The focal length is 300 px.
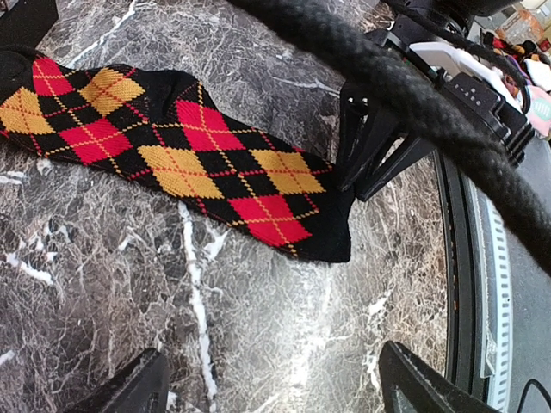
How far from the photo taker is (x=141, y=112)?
175 mm

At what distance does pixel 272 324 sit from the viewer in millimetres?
171

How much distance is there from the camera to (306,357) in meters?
0.170

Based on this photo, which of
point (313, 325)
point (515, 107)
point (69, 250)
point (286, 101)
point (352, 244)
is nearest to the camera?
point (515, 107)

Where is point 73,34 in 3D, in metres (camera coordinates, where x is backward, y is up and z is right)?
(-0.194, 0.155, -0.175)

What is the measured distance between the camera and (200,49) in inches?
8.90

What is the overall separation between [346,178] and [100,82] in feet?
0.598

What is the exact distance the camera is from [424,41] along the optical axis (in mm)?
154

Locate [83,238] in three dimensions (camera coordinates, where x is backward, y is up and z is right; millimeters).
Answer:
(-153, -19, -110)

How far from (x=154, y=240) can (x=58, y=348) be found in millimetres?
90

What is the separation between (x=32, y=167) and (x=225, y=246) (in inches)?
5.67

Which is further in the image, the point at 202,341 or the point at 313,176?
the point at 313,176

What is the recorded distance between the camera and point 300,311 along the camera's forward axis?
0.589 ft

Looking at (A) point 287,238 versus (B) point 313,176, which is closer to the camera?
(A) point 287,238

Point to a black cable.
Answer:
(413, 94)

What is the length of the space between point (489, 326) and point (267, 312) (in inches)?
9.23

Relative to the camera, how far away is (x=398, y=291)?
20.6 cm

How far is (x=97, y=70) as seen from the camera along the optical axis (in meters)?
0.166
